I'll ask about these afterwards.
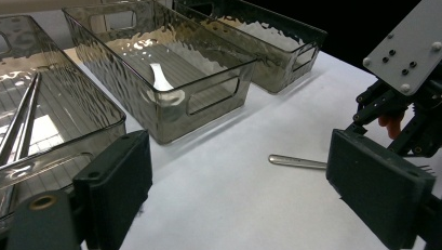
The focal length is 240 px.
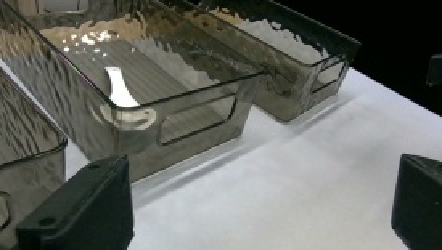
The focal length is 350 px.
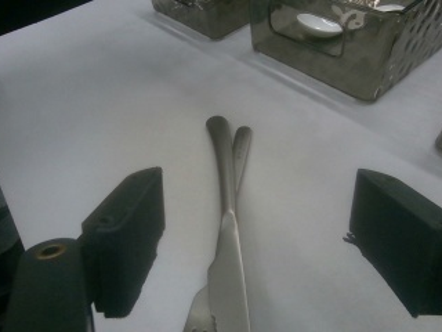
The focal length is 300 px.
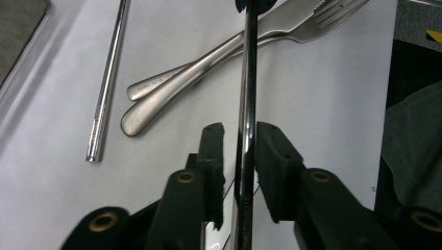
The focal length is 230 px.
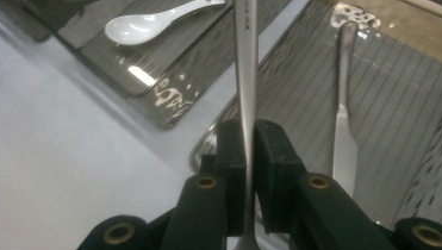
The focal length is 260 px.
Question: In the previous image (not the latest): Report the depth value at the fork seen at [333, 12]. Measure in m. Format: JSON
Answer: {"answer_m": 0.180}

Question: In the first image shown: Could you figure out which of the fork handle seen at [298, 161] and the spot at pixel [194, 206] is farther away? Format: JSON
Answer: {"answer": "fork handle seen at [298, 161]"}

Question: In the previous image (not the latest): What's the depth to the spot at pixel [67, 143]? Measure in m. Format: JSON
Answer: {"answer_m": 0.156}

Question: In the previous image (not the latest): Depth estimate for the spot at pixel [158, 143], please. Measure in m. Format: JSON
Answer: {"answer_m": 0.157}

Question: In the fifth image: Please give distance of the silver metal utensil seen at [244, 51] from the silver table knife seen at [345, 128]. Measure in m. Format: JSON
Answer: {"answer_m": 0.188}

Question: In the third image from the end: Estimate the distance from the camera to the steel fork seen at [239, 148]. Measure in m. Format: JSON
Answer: {"answer_m": 0.237}

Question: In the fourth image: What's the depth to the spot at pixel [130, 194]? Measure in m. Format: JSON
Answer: {"answer_m": 0.148}

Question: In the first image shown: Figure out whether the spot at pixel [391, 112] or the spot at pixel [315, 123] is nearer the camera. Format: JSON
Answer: {"answer": "spot at pixel [391, 112]"}

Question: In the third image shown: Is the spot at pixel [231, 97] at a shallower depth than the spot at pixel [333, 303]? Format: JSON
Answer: {"answer": false}

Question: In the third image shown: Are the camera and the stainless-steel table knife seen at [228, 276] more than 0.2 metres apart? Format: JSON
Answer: {"answer": false}

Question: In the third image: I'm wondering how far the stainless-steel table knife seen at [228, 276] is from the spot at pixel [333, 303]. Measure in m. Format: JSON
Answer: {"answer_m": 0.058}

